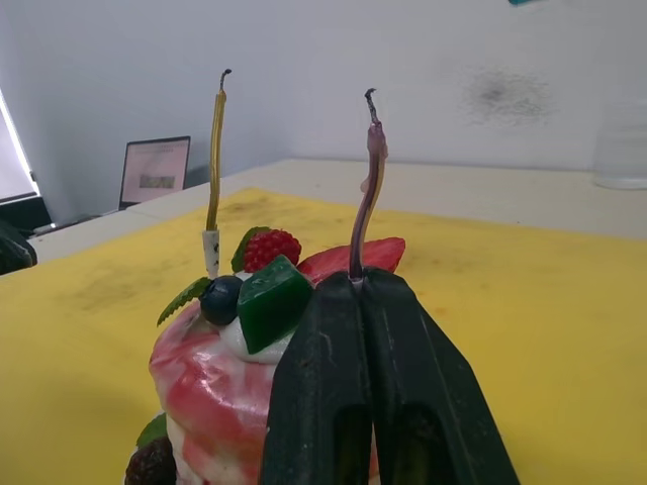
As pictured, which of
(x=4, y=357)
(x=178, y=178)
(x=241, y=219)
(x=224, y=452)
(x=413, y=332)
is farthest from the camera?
(x=178, y=178)

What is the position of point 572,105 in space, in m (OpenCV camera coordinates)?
(0.331, -0.182, 0.524)

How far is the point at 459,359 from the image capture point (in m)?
0.07

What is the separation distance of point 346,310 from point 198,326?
64 mm

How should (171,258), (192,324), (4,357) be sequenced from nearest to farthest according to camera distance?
(192,324), (4,357), (171,258)

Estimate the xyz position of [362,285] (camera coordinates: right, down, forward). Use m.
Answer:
(0.008, 0.010, 0.088)

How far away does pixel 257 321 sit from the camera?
4.09 inches

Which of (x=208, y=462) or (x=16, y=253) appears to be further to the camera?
(x=16, y=253)

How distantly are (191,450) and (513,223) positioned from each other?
1.225ft

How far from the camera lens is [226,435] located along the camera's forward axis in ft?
0.32

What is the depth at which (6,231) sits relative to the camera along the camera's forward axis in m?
0.13

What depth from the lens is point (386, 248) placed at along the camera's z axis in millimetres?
128

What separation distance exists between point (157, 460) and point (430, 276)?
205 mm

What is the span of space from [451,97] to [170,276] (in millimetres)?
514

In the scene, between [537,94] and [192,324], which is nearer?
[192,324]

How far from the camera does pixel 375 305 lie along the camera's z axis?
0.07 m

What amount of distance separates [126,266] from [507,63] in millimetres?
561

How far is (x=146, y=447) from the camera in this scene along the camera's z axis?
13.9 cm

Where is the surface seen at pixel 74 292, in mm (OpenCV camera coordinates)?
(-211, 43, 328)

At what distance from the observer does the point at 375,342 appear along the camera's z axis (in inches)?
2.69

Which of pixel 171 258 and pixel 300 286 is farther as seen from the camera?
pixel 171 258

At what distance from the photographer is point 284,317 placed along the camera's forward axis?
0.348 ft

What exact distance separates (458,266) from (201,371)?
0.743 feet
